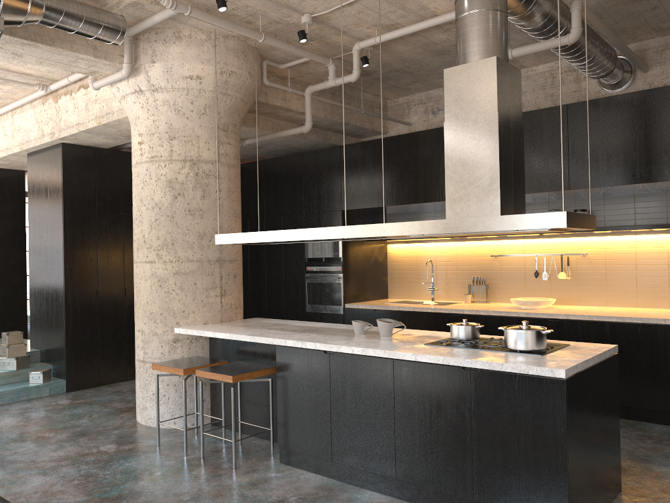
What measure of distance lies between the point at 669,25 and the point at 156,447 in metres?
6.27

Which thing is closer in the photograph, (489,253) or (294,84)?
(294,84)

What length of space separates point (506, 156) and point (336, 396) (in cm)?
197

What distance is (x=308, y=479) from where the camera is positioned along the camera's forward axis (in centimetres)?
409

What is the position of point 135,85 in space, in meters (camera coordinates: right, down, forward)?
(-1.85, -1.54, 5.38)

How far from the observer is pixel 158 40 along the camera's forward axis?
17.1 feet

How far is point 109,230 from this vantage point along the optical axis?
745 cm

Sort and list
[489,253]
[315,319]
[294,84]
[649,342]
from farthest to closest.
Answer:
[315,319] > [489,253] > [294,84] > [649,342]

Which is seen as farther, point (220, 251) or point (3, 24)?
point (220, 251)

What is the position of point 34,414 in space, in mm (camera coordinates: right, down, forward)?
(-3123, 1689, 6028)

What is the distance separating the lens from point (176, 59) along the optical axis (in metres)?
5.22

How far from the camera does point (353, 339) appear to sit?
4301mm

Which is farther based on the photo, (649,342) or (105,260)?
(105,260)

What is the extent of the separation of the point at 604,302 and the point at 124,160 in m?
6.14

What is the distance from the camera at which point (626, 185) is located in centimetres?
542

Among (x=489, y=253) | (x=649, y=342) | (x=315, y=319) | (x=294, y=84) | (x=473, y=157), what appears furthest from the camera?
(x=315, y=319)

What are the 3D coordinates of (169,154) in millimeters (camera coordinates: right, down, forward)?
(-1549, -905, 5442)

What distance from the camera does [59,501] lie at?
381 centimetres

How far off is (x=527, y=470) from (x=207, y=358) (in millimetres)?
2909

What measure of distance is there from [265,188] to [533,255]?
12.7 ft

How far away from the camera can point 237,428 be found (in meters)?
5.25

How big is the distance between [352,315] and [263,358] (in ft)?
8.50

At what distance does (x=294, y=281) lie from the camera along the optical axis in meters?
8.13
